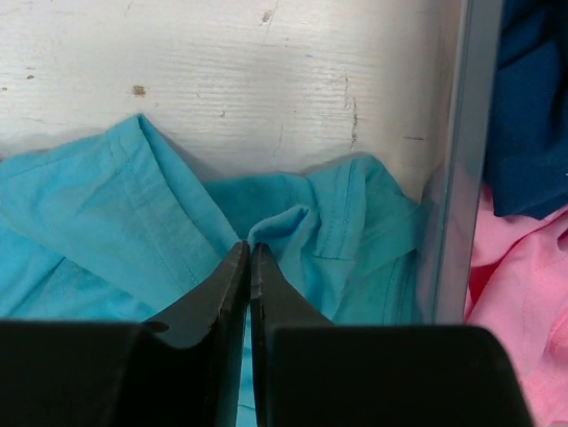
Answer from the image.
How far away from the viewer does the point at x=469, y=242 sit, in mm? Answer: 138
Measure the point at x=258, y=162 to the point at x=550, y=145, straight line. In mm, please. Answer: 128
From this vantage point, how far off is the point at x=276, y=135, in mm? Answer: 212
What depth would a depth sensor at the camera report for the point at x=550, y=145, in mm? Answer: 139
